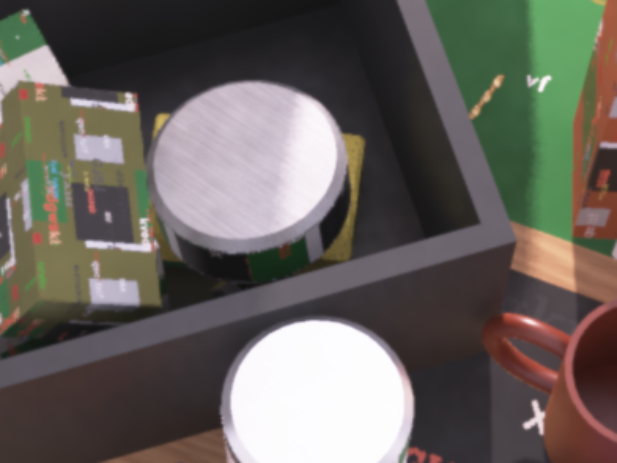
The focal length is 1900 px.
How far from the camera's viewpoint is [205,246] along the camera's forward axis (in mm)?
780

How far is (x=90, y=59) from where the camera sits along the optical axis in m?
0.898

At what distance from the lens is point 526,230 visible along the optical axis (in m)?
0.877

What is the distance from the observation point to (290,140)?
2.615 ft

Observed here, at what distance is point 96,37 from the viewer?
2.893 feet

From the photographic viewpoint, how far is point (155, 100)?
2.959 feet

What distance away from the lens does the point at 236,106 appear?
31.83 inches

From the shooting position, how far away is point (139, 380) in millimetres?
755

